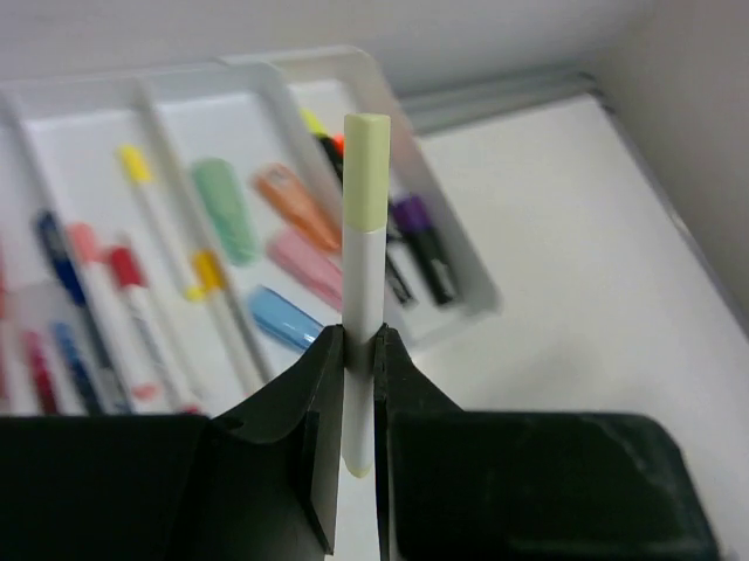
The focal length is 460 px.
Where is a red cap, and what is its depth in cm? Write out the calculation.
Pixel: (121, 260)
Edge pixels: (115, 247), (132, 284)
Span in pixels = sqrt((132 - 115)^2 + (284 - 247)^2) = 41 px
Physical span ≈ 2.7 cm
Depth = focal length * physical span / span in pixels = 460 * 2.7 / 41 = 30.3 cm
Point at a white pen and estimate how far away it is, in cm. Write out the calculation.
Pixel: (357, 449)
Edge pixels: (343, 295), (383, 295)
Span in pixels = 383 - 343 = 40 px
Physical span ≈ 1.2 cm
Depth = focal length * physical span / span in pixels = 460 * 1.2 / 40 = 13.8 cm
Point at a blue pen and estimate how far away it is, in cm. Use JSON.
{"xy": [48, 233], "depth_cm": 28.7}
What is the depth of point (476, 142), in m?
0.50
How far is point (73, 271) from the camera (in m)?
0.29
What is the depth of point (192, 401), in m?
0.29
